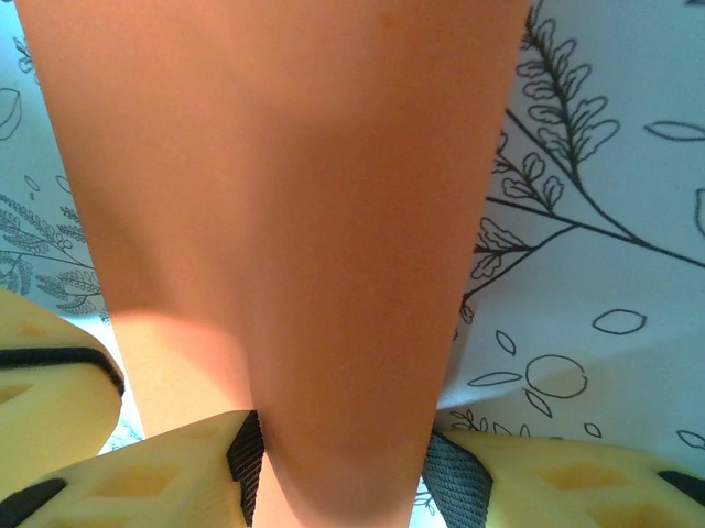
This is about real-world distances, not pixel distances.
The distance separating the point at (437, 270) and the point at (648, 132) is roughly 31 mm.
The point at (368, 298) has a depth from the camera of 66 mm.
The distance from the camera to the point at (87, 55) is 74 mm.
